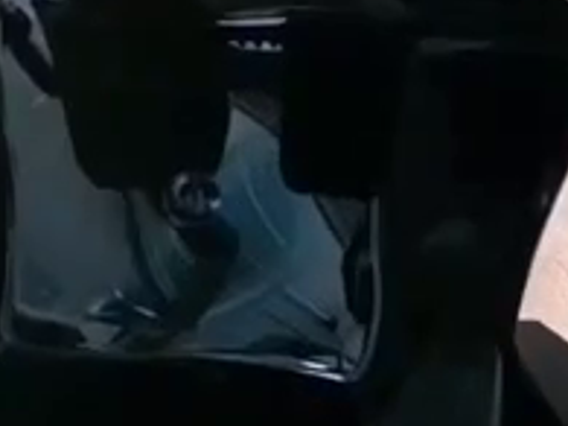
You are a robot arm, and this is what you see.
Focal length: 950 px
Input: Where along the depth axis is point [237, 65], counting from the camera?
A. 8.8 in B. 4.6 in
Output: B
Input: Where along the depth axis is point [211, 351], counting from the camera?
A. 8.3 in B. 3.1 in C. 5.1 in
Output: C
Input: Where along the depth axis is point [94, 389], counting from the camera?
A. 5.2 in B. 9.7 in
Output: A
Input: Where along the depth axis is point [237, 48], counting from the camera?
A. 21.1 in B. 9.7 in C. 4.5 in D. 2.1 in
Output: C
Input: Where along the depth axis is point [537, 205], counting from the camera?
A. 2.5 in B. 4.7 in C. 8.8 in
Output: B
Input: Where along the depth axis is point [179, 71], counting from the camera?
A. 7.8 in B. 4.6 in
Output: B
